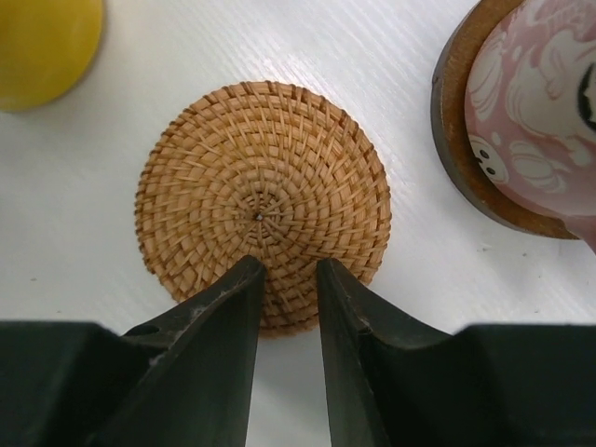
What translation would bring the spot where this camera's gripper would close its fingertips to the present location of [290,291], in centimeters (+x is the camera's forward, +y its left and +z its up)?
(0.5, 0.0, -1.1)

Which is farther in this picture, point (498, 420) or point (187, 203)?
point (187, 203)

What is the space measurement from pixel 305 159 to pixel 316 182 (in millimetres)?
10

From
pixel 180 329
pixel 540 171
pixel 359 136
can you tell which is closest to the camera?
pixel 180 329

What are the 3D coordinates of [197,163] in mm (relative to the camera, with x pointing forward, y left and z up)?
(152, 41, 24)

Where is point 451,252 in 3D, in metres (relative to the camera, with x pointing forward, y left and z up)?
(0.156, -0.067, -0.014)

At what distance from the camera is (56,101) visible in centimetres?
15.6

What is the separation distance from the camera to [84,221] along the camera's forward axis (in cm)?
15.9

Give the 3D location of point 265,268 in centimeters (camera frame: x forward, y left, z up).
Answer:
(15.3, 1.2, -2.0)

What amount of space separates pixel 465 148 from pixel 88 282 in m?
0.168

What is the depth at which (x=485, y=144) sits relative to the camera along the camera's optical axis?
12.8cm

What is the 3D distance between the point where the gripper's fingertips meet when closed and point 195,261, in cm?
4.1

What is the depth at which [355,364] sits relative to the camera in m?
0.063

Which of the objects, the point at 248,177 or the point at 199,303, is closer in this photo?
the point at 199,303

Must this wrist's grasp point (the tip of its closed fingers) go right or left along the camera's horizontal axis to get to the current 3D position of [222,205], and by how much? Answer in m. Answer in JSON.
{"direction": "left", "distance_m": 0.028}

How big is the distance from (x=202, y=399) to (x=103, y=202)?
0.127m

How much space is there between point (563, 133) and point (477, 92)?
0.044 m

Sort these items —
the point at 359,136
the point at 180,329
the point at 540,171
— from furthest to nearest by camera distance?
the point at 359,136 → the point at 540,171 → the point at 180,329

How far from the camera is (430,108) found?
152 millimetres

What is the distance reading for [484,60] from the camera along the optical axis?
0.124m

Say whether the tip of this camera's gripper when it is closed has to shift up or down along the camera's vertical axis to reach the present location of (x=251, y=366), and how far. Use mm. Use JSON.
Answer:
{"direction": "down", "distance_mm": 27}

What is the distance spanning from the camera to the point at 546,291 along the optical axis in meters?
0.156

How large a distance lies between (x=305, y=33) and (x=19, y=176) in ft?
0.454

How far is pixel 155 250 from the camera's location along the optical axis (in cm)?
15.5

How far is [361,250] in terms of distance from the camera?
0.503 feet

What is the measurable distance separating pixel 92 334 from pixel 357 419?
2.10 inches

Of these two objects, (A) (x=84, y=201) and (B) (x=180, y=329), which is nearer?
(B) (x=180, y=329)
